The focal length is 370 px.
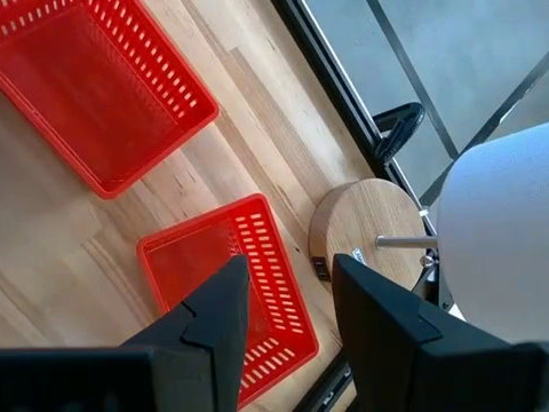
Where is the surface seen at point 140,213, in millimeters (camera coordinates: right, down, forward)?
(-116, 6, 314)

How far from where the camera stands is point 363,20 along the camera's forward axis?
165.7cm

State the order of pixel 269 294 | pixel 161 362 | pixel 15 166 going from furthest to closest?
pixel 269 294
pixel 15 166
pixel 161 362

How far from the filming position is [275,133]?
392mm

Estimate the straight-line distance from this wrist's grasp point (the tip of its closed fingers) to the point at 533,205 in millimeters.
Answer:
177

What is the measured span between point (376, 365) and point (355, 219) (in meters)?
0.322

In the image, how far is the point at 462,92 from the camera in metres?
1.976

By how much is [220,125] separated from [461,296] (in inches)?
9.87

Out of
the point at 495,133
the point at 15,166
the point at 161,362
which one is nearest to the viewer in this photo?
the point at 161,362

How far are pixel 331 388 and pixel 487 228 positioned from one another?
238 millimetres

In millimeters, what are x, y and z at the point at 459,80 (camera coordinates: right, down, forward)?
(960, -653, 1968)

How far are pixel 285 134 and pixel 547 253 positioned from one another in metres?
0.257

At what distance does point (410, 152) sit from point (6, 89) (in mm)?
1702

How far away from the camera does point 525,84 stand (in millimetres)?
2316

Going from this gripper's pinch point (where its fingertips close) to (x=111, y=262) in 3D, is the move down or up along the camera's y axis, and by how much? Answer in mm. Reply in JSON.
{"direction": "down", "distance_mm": 28}

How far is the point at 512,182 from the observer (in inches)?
8.93

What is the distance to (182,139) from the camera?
0.274 m

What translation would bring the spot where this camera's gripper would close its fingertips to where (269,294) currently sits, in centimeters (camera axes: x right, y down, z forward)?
(-1.1, 6.5, 24.4)

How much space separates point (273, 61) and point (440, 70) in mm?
1796

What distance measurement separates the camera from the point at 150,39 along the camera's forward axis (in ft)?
0.925

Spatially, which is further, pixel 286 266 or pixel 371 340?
pixel 286 266

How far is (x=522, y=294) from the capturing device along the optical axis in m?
0.220

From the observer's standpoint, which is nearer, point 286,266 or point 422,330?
point 422,330

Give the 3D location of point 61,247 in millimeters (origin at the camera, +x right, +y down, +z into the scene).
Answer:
(-167, 33, 281)

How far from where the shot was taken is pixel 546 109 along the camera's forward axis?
2409mm

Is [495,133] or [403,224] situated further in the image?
[495,133]

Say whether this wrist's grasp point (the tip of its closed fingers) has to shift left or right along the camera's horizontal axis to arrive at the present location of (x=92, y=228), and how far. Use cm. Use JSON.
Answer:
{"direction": "left", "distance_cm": 15.4}
